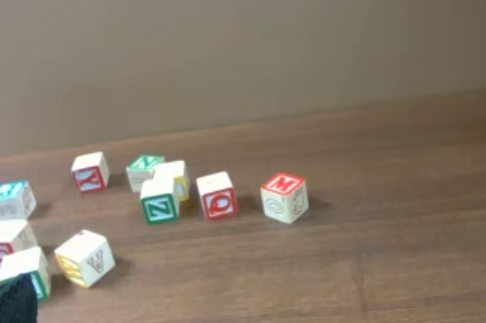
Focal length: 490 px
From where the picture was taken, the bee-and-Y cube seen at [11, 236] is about 41.6 cm away.
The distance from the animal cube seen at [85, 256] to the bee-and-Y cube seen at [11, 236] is 8.5 cm.
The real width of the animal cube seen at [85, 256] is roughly 4.1 cm.
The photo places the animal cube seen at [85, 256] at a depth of 38.1 cm.
